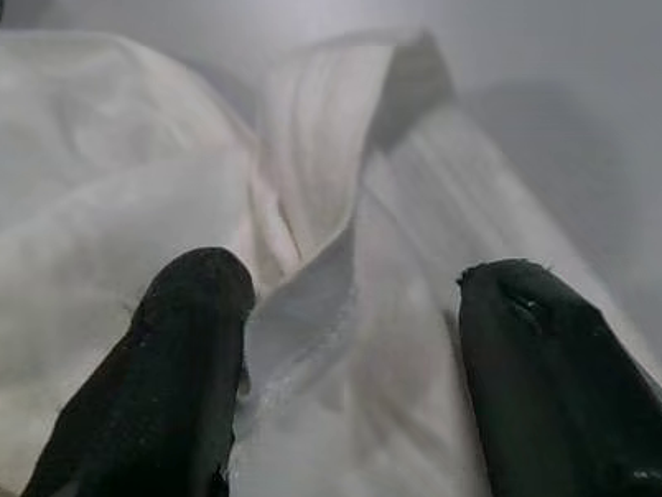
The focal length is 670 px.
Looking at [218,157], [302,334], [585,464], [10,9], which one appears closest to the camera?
[585,464]

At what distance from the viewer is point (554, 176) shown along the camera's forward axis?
145mm

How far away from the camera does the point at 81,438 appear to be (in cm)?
6.4

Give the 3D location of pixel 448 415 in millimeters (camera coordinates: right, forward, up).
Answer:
(16, 92, -23)

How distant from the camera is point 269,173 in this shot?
5.04 inches

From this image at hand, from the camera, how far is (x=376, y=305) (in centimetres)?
10.6

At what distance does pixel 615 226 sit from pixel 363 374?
7.2 centimetres

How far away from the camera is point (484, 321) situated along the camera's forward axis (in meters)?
0.09

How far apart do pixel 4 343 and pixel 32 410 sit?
0.035 ft

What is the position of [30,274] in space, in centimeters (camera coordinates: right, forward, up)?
(-4.5, 9.7, -0.4)

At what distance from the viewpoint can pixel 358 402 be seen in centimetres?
9.5

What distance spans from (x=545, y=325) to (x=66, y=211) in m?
0.07

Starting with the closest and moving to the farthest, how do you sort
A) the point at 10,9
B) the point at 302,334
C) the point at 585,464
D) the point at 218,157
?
the point at 585,464
the point at 302,334
the point at 218,157
the point at 10,9

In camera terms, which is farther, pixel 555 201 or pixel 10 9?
pixel 10 9

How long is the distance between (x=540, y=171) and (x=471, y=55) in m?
0.04

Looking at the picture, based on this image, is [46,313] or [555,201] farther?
[555,201]

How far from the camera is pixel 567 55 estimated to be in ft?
0.52

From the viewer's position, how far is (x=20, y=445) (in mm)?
93

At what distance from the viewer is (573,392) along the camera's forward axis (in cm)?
6.8

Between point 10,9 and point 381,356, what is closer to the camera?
point 381,356

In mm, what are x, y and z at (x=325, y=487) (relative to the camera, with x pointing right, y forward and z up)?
(-1, 89, -32)

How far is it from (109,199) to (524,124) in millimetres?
94

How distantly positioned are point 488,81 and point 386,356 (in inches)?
3.40
